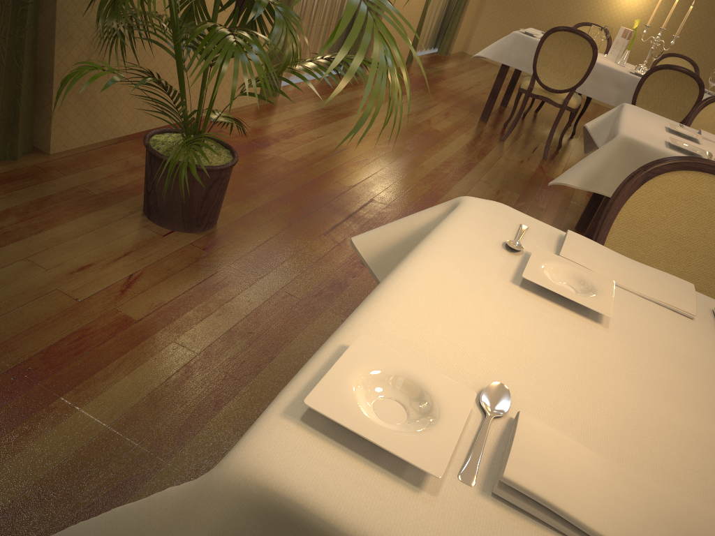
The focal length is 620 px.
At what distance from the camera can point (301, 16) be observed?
4.38 metres

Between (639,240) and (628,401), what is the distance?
2.79ft

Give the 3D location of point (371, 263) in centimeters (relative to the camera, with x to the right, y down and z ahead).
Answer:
(3, -1, 137)

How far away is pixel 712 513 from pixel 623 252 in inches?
40.2

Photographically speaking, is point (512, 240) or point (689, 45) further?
point (689, 45)

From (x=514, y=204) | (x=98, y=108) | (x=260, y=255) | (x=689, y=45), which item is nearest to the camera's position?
(x=260, y=255)

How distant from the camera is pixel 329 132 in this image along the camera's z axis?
389 cm

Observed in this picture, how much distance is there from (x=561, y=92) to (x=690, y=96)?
0.88m

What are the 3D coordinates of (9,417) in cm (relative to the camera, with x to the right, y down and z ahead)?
(-81, 35, 145)

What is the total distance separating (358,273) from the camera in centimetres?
250

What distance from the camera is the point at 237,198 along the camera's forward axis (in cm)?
275

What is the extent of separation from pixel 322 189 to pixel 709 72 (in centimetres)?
653

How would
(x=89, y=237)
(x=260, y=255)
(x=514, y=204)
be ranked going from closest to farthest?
(x=89, y=237) < (x=260, y=255) < (x=514, y=204)

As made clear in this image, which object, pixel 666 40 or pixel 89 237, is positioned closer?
pixel 89 237

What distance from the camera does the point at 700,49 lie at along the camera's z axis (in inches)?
292

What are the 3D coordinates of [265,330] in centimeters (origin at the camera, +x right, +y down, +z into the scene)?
(-30, 20, 201)

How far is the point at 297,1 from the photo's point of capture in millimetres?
1613

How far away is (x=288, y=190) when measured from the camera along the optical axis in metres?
2.97

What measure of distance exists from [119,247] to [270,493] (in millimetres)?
1780

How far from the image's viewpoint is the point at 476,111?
5.62 m

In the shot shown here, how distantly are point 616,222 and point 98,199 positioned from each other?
186 centimetres

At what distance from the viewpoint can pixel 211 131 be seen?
3332mm
